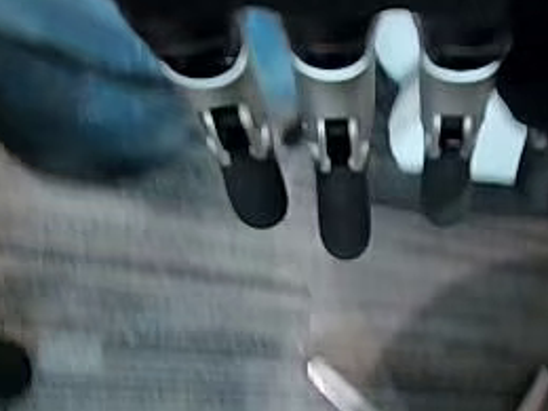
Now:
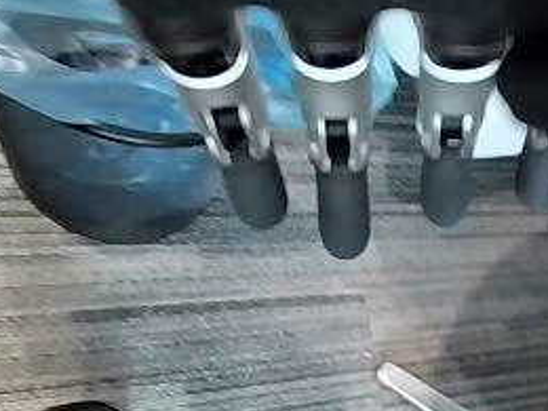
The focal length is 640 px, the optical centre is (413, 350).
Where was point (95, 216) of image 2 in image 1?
[41, 144]
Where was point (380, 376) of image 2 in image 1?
[309, 373]
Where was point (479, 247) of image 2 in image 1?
[433, 265]
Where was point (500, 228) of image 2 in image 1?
[456, 251]
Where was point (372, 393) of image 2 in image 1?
[297, 388]
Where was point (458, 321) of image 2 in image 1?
[399, 333]
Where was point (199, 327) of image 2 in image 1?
[130, 283]
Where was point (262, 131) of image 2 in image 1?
on the gripper
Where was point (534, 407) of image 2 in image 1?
out of view
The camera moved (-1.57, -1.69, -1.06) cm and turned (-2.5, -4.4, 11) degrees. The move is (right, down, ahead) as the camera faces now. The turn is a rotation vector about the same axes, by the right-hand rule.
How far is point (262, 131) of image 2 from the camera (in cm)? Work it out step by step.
Same point in image 1: it moves with the camera, so can't triangulate
Depth ≈ 14.3 cm
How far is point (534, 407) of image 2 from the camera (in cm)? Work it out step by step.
Same point in image 1: out of view, so can't triangulate
Depth ≈ 75.4 cm
